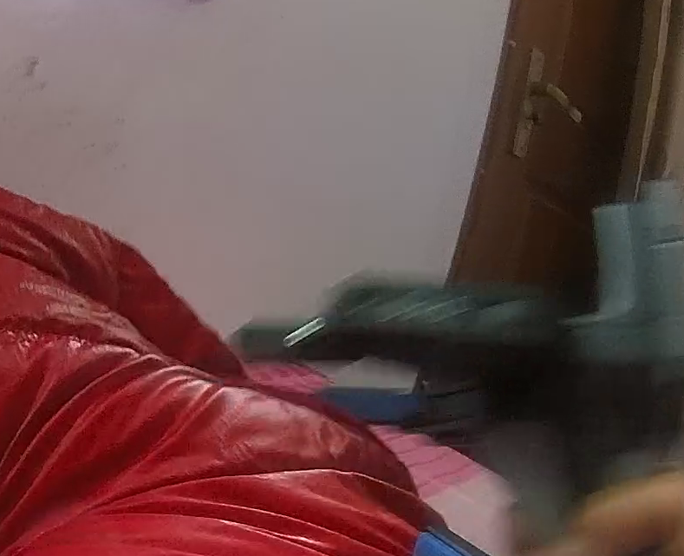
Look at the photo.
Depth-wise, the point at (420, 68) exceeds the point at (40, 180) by 0.237 meters.
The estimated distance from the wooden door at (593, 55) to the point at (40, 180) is 0.811 meters.
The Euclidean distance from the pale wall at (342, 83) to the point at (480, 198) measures 0.266 meters.
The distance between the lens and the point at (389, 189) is 0.725 meters.
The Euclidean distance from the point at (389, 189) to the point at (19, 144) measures 0.403 meters.
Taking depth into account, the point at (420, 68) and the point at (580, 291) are 0.520 meters apart.
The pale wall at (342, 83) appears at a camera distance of 0.643 meters.
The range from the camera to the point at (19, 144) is 0.452 meters.
